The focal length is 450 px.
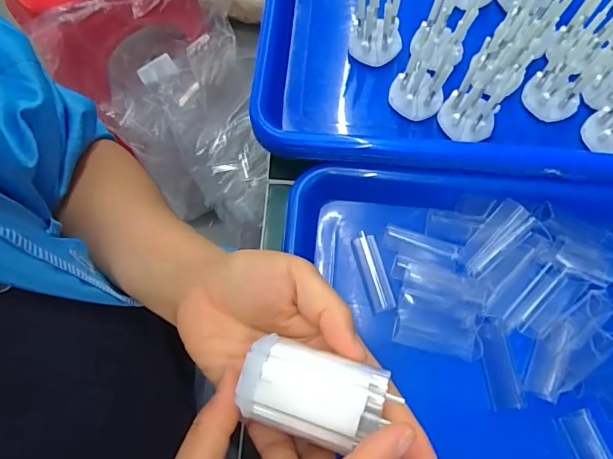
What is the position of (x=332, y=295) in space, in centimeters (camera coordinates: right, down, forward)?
(1.3, 3.4, 22.8)

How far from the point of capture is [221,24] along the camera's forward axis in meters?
0.83

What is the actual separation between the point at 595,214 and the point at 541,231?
4.5cm

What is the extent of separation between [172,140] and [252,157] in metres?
0.15

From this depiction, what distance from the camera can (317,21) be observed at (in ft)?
1.18

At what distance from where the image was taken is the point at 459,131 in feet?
1.06

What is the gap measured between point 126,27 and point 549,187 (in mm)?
696

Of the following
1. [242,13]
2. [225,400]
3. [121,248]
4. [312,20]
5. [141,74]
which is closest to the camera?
[225,400]

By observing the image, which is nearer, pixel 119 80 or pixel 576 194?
pixel 576 194

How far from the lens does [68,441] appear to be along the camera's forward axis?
10.11 inches

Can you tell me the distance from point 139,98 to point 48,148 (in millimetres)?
587

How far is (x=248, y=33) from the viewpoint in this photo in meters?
1.13

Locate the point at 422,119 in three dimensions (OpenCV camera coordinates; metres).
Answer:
(0.085, -0.080, 0.330)

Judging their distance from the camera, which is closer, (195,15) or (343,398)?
(343,398)

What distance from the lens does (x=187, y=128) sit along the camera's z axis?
82.9cm

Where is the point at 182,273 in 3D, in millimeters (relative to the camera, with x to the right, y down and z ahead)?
(-70, 25, 256)

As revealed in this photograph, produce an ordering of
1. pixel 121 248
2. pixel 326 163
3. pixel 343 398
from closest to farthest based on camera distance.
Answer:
pixel 343 398, pixel 121 248, pixel 326 163

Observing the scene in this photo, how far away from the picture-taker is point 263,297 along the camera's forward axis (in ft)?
0.75

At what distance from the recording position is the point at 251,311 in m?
0.23

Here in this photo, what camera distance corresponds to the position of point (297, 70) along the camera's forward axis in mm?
346

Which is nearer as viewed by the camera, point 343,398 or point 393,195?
point 343,398

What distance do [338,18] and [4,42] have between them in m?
0.23

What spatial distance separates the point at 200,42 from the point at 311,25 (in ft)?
1.76
